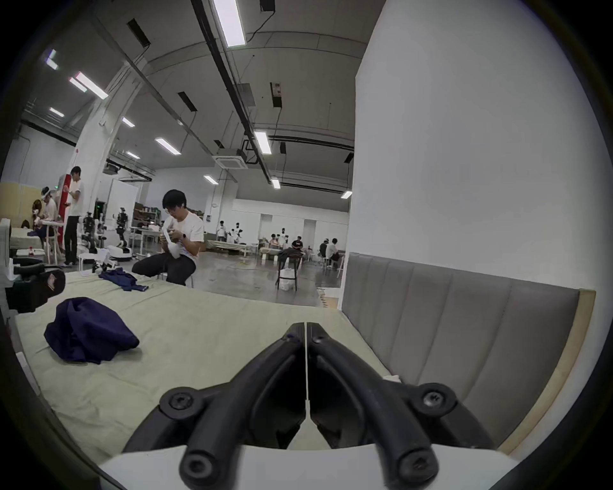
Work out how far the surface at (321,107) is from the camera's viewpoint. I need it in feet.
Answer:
15.3 feet or so.
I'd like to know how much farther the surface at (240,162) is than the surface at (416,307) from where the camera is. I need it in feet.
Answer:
Around 16.2 feet deeper.
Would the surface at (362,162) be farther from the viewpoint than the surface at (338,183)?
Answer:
no
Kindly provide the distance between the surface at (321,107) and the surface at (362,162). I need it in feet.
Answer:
Close to 16.3 feet.
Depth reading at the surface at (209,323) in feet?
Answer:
Depth: 2.2 feet.
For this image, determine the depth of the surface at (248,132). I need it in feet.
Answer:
13.2 feet or so.
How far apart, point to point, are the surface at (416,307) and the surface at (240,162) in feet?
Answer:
Close to 20.5 feet.
